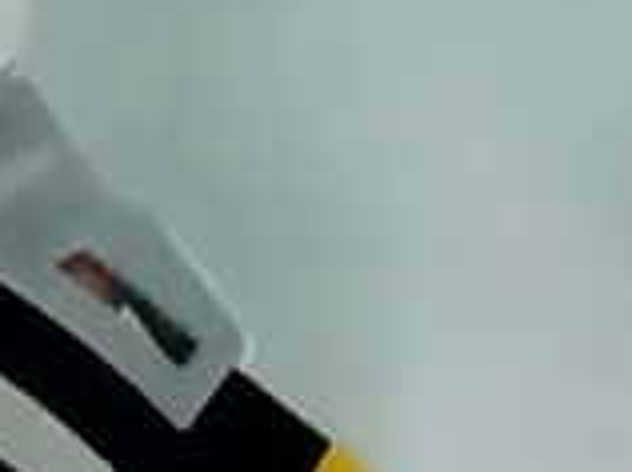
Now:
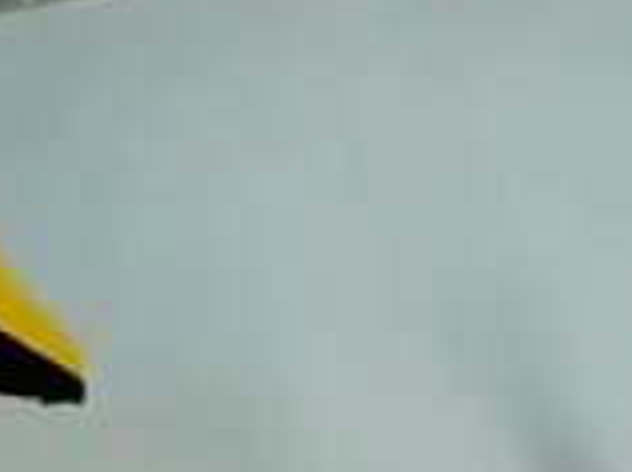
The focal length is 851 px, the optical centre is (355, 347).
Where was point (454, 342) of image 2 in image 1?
[585, 167]
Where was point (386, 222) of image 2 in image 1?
[531, 56]
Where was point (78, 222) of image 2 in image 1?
[243, 26]
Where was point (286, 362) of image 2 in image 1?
[433, 164]
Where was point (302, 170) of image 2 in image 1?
[456, 2]
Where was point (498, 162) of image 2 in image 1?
out of view
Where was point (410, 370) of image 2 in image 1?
[544, 185]
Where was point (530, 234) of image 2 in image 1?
out of view
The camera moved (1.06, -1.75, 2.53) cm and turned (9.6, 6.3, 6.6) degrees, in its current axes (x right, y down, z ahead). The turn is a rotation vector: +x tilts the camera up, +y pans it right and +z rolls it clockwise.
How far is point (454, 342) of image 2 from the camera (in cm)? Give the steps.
In image 1: (585, 167)
Lens distortion: too large to triangulate
Depth ≈ 25.0 cm
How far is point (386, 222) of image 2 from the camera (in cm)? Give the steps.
In image 1: (531, 56)
Lens distortion: too large to triangulate
Depth ≈ 28.9 cm
